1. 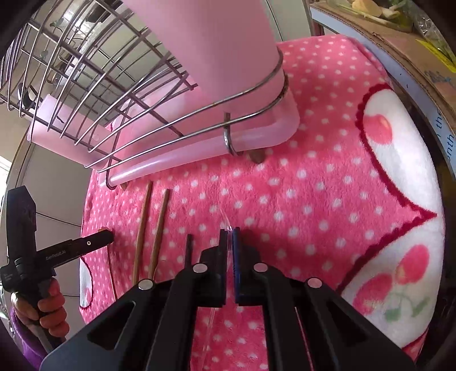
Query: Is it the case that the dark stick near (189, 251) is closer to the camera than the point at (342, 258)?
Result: no
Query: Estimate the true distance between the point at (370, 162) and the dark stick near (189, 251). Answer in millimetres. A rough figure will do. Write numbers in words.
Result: one hundred sixty-six millimetres
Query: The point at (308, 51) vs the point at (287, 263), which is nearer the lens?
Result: the point at (287, 263)
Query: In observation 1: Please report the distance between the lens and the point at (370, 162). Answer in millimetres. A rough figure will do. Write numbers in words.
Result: one hundred millimetres
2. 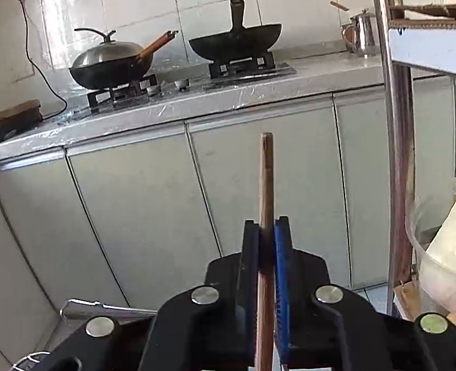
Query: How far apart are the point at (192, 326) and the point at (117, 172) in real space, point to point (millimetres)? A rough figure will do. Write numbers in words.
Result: nine hundred forty-eight millimetres
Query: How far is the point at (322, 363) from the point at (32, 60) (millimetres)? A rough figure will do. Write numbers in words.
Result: one thousand seven hundred sixty-five millimetres
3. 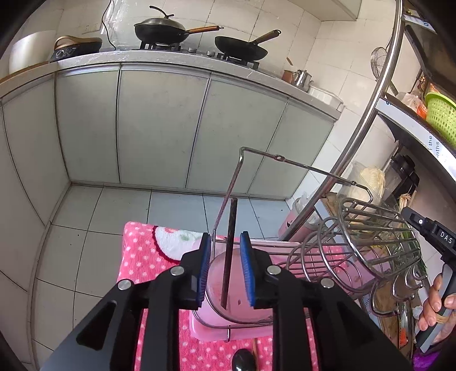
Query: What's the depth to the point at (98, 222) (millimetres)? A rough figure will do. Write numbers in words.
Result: seven hundred forty millimetres
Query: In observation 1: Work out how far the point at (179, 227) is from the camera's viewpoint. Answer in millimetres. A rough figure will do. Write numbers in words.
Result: one hundred fifty-seven millimetres
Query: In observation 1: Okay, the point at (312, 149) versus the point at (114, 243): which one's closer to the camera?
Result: the point at (312, 149)
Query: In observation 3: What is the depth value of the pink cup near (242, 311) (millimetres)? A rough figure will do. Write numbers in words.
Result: one hundred five millimetres
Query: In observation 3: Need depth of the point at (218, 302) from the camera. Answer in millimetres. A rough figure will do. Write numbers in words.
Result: one hundred five millimetres
